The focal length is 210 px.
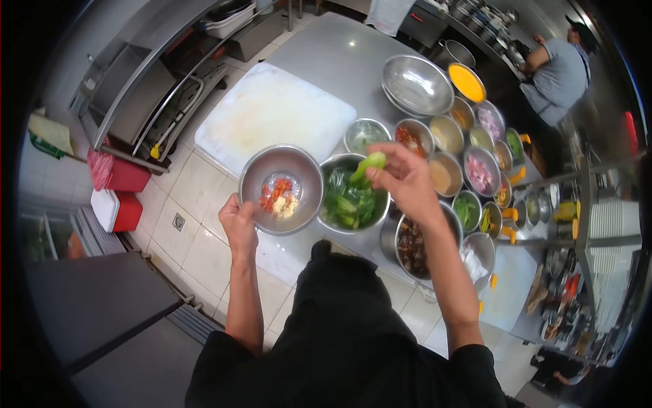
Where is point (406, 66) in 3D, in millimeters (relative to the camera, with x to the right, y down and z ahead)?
(222, -436, 538)

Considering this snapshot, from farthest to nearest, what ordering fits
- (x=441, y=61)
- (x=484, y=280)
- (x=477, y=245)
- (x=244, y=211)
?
(x=441, y=61) → (x=477, y=245) → (x=484, y=280) → (x=244, y=211)

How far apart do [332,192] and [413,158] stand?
279mm

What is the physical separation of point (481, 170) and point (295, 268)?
122.9cm

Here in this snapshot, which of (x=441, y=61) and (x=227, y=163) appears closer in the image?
(x=227, y=163)

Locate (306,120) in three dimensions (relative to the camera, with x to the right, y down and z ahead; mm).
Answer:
(-85, -225, 536)

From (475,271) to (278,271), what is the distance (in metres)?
1.19

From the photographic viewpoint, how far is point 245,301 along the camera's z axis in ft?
1.06

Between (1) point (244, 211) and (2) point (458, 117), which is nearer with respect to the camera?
(1) point (244, 211)

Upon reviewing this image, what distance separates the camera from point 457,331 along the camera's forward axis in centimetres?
25.7

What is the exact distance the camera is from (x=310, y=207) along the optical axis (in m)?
0.39

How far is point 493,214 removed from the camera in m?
0.55

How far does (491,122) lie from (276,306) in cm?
178.1

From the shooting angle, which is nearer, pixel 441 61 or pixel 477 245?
pixel 477 245

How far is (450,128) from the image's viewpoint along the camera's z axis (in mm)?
563

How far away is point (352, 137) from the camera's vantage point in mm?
481

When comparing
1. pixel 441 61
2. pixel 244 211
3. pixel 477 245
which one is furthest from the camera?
pixel 441 61

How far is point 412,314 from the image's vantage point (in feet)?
4.44

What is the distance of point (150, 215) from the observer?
1115 millimetres

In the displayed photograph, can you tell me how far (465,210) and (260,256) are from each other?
1198 mm

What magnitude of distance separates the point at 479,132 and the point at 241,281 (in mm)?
807

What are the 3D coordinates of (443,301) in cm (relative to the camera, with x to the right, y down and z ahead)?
(17.8, 16.7, 29.0)

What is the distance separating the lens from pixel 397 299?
4.353 ft
